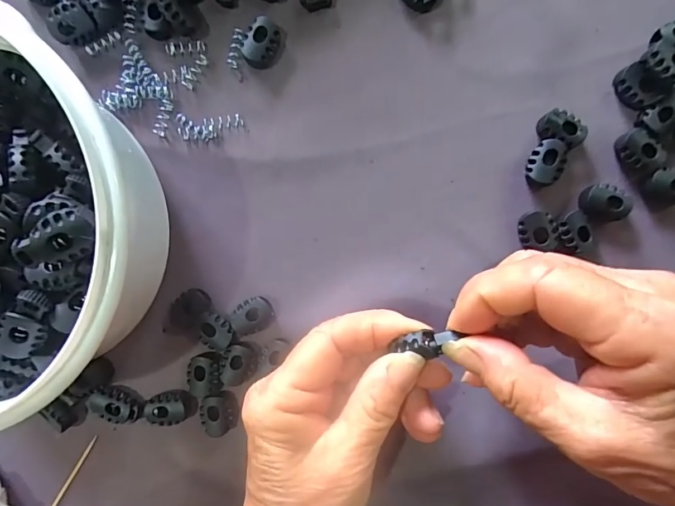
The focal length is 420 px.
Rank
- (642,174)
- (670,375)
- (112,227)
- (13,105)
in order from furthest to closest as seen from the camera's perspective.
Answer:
1. (642,174)
2. (13,105)
3. (112,227)
4. (670,375)

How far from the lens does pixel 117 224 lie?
0.152 m

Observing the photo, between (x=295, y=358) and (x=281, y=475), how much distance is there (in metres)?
0.046

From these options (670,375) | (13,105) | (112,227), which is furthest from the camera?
(13,105)

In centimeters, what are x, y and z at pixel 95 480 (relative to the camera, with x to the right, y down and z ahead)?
(-13.7, 12.9, 22.7)

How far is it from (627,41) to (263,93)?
0.182 metres

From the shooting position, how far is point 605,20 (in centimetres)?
21.5

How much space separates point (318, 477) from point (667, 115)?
0.232m

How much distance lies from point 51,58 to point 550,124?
0.211 metres

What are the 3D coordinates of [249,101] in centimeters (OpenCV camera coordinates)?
(-4.6, -7.8, 22.2)

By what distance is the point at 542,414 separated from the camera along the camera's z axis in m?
0.142

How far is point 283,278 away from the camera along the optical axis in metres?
0.222

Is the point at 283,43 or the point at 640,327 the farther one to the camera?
the point at 283,43

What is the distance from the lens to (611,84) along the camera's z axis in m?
0.215

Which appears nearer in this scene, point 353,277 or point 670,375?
point 670,375

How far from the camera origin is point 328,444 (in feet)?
0.544

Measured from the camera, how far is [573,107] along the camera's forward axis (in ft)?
0.709

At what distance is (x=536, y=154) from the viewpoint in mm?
211

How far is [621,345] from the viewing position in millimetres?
125

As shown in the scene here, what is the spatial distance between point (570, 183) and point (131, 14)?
23.7 centimetres

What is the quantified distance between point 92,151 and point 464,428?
8.36 inches

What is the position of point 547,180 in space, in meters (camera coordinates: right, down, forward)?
(0.103, -0.035, 0.209)

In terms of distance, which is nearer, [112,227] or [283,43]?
[112,227]
